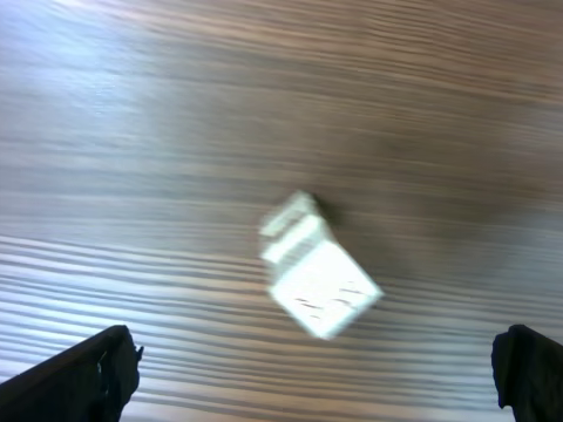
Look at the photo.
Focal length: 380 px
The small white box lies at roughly 14.3 centimetres from the camera.
